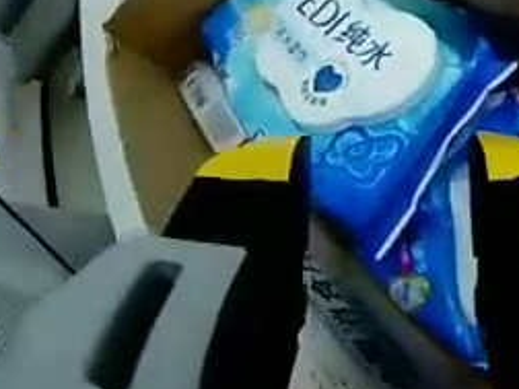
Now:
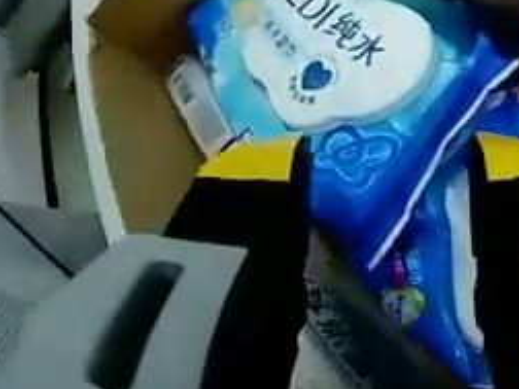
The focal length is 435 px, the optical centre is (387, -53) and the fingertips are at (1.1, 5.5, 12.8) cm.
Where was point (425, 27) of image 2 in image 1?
[430, 34]
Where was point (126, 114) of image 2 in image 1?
[142, 115]
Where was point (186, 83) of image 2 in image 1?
[199, 87]
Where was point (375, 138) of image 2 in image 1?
[383, 137]
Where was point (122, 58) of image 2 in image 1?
[138, 63]
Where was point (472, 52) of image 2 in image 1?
[473, 56]
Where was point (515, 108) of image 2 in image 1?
[514, 108]
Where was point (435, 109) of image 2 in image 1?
[438, 109]
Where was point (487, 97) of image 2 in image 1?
[487, 98]
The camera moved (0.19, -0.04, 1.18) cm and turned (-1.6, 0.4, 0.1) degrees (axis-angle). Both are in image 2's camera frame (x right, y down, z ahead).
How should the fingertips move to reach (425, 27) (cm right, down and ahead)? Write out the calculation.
In image 1: (430, 34)
Lens distortion: small
Corrected for the turn = (430, 34) rotated by (1.6, -0.4, -0.1) degrees = (427, 21)
Shift in y = 21 - 27 = -6 px, too small to triangulate
Depth by eye: about 17.2 cm
Right of the camera = (x - centre x) * depth / focal length = (425 - 387) * 17.2 / 435 = 1.5 cm
Down from the camera = (y - centre y) * depth / focal length = (27 - (-53)) * 17.2 / 435 = 3.2 cm
Offset = (right, down, depth) - fingertips = (1.5, 3.2, 17.2) - (1.1, 5.5, 12.8) = (0.4, -2.3, 4.4) cm
If I closed now, would that point be between the fingertips? no
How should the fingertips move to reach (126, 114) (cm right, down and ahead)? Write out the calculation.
In image 1: (142, 115)
Lens distortion: too large to triangulate
Depth by eye: about 17.0 cm
Right of the camera: about -12.5 cm
Down from the camera: about 8.0 cm
Offset = (right, down, depth) - fingertips = (-12.5, 8.0, 17.0) - (1.1, 5.5, 12.8) = (-13.6, 2.5, 4.2) cm
If I closed now, would that point be between the fingertips? no
